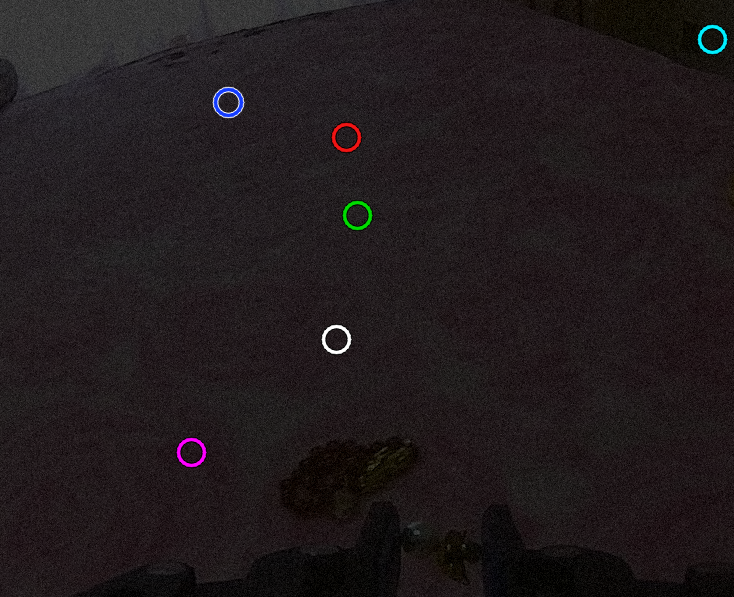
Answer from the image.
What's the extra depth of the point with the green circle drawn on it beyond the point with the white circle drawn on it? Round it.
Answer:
13 cm
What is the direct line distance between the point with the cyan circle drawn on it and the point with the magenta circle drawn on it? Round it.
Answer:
188 cm
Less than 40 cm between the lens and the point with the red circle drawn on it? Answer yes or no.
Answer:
no
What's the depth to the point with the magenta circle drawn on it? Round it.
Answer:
26 cm
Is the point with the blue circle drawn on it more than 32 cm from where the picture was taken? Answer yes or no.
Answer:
yes
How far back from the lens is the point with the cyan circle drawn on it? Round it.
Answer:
166 cm
